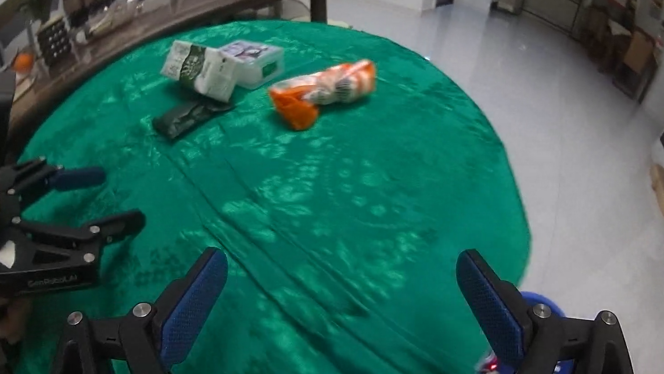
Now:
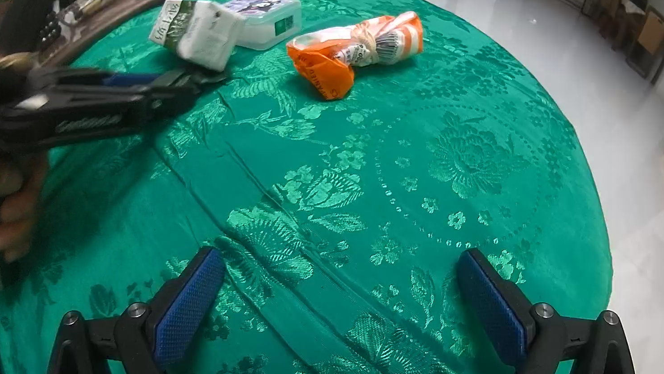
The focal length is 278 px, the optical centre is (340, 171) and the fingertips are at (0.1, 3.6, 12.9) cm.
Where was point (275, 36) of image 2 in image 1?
[263, 78]
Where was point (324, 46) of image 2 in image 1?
[295, 91]
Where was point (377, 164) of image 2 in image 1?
[326, 175]
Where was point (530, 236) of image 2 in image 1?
[438, 226]
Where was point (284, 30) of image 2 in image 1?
[270, 73]
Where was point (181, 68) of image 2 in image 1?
[195, 100]
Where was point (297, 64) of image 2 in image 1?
[275, 103]
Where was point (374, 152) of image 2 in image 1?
[325, 167]
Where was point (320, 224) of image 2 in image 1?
[282, 211]
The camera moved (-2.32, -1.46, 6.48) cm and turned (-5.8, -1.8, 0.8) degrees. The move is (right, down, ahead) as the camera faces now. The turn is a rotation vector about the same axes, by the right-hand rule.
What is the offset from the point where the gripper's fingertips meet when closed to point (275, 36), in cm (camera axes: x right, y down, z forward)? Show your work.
Match in image 1: (263, 78)
Lens distortion: too large to triangulate
Depth by eye ≈ 22.1 cm
Right of the camera ≈ -5.7 cm
Down from the camera ≈ -12.0 cm
From the fingertips = (right, down, depth) - fingertips = (-5.7, -12.0, 22.1) - (0.1, 3.6, 12.9) = (-5.8, -15.6, 9.2) cm
Is that point where the fingertips would close? no
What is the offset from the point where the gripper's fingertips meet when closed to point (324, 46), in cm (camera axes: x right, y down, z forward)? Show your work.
Match in image 1: (295, 91)
Lens distortion: small
Corrected for the turn = (295, 91) rotated by (5.8, 1.8, -0.8) degrees = (301, 61)
Shift in x = 301 - 324 = -23 px
Pixels from centre = 301 - 340 = -39 px
Depth = (focal length * move right - pixels from centre * move ahead) / shift = (278 * (-2.32) - (-39) * 6.48) / (-23) = (-644.96 - (-252.72)) / (-23) = -392.24 / (-23) = 17.1 cm
Right of the camera ≈ -1.0 cm
Down from the camera ≈ -8.2 cm
From the fingertips = (right, down, depth) - fingertips = (-1.0, -8.2, 17.1) - (0.1, 3.6, 12.9) = (-1.1, -11.8, 4.2) cm
Is that point where the fingertips would close? no
